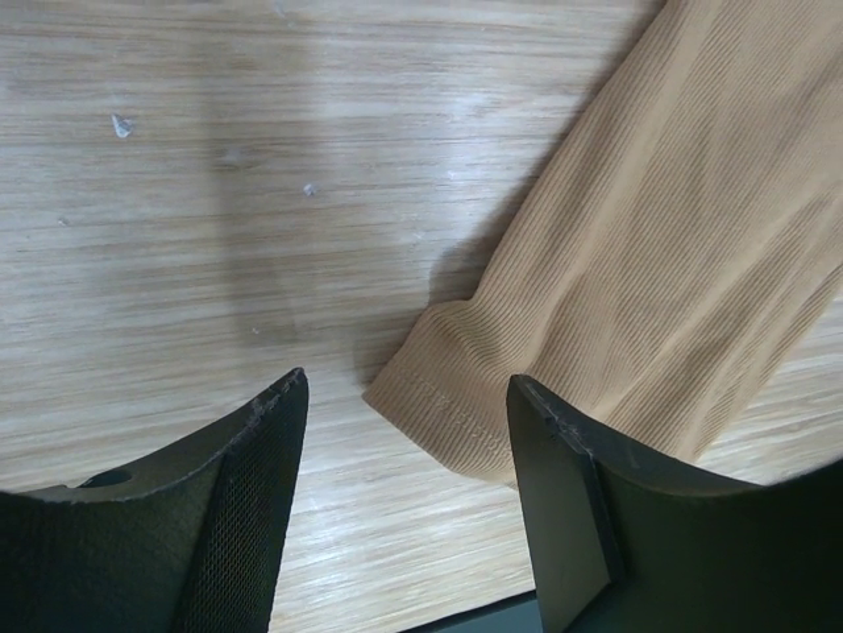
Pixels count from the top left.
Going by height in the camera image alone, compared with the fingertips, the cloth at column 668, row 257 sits higher.
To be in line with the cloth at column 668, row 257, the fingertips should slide 9.4 centimetres to the right.
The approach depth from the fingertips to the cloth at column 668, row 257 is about 5.6 centimetres.
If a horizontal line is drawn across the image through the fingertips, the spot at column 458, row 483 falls below it.
